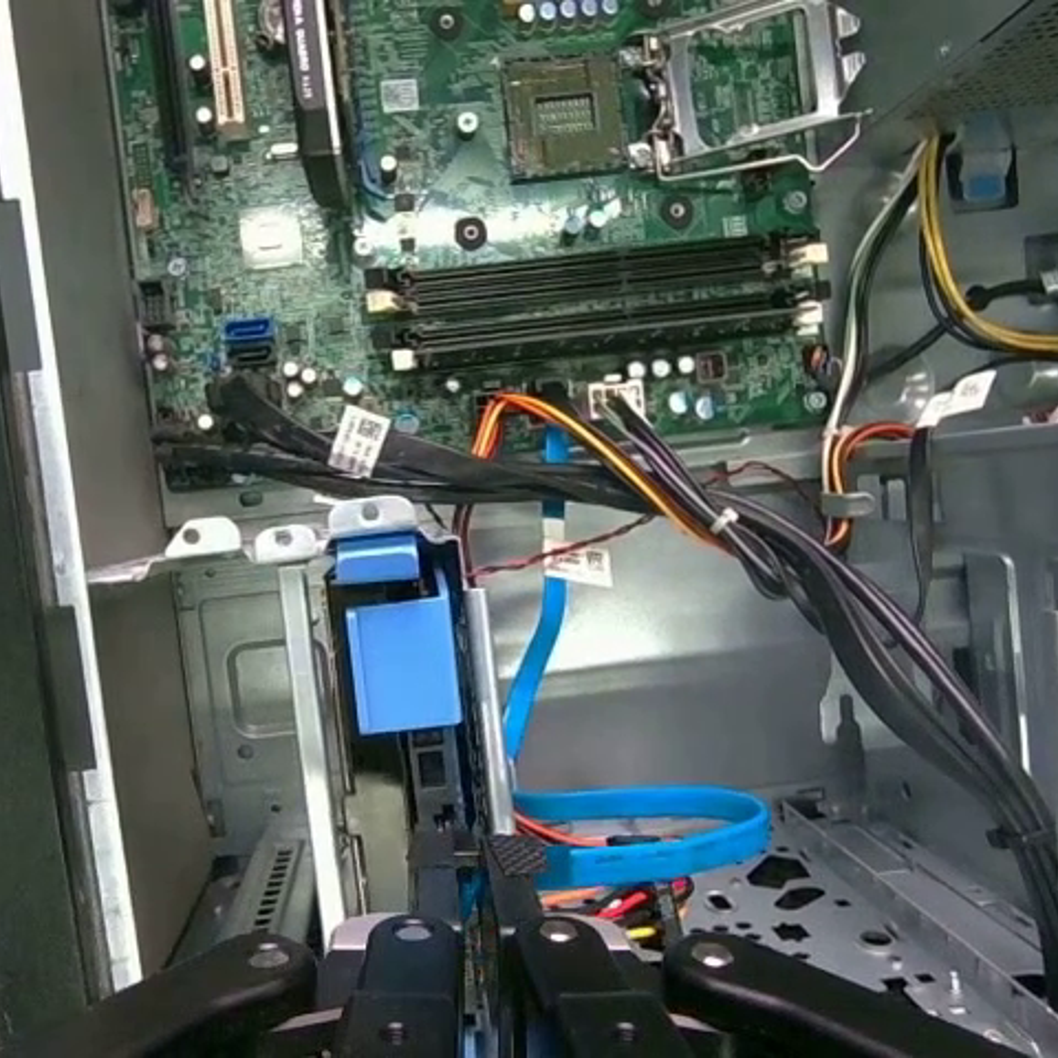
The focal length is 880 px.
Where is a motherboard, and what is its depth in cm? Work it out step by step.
Position in the image: (406, 210)
Endpoints: (128, 223), (814, 223)
Size in pixels = 814 − 128 = 686 px
Actual size ≈ 24.6 cm
Distance from the camera = focal length × actual size / size in pixels = 880 × 24.6 / 686 = 31.6 cm
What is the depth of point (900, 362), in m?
0.324
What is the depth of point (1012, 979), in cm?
21.0
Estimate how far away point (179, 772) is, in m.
0.300
